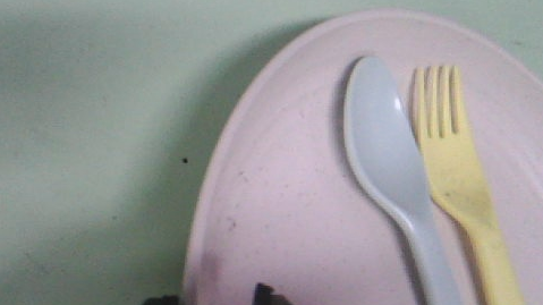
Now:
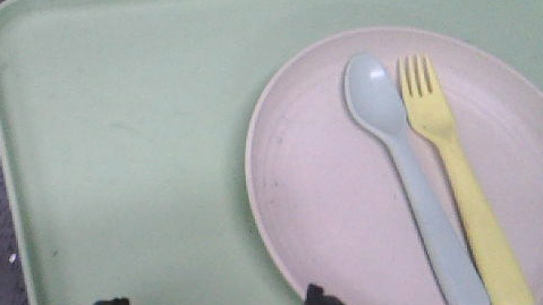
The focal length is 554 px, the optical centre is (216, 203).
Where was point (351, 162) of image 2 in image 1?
[341, 260]
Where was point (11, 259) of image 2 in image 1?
out of view
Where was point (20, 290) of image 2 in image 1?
out of view
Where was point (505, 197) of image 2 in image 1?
out of view
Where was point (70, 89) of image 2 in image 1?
out of view
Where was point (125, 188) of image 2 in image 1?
out of view
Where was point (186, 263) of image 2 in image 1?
out of view
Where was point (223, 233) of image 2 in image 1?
out of view
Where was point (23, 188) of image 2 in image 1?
out of view
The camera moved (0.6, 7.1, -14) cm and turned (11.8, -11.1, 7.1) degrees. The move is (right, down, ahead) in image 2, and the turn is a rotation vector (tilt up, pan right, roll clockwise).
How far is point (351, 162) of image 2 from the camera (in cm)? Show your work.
Match in image 1: (341, 260)
Lens distortion: small
Without the rotation = (341, 260) rotated by (-11.8, 11.1, -7.1) degrees = (483, 363)
Shift in y = 363 - 162 = 201 px
Pixels from centre = 363 - 203 = 160 px
Depth = (focal length × move down - pixels from centre × move ahead) / shift = (554 × 7.1 - 160 × (-14)) / 201 = (3933.4 - (-2240)) / 201 = 6173.4 / 201 = 30.7 cm
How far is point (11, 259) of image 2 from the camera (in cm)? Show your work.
Match in image 1: out of view, so can't triangulate
Estimated depth ≈ 26.2 cm
